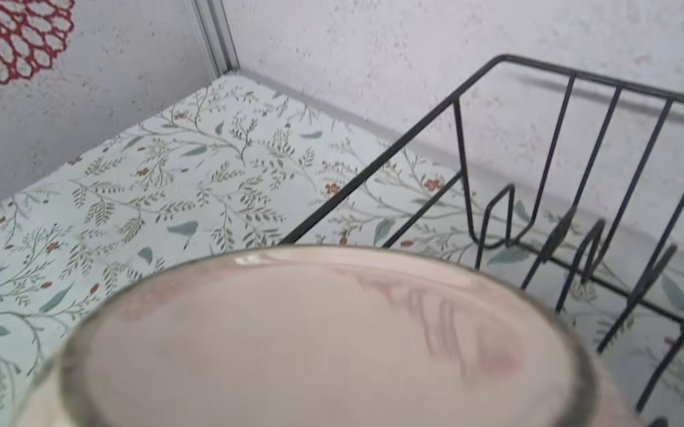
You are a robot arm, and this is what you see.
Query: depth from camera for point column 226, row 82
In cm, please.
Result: Roughly 58.1 cm.
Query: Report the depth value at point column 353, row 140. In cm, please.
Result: Roughly 44.7 cm.
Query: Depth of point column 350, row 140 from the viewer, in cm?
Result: Roughly 44.7 cm.
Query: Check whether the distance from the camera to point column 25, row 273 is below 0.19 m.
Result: No.
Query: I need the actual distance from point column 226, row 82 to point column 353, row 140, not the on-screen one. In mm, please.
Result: Roughly 240 mm.
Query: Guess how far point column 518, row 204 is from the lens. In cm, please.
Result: Roughly 35.5 cm.
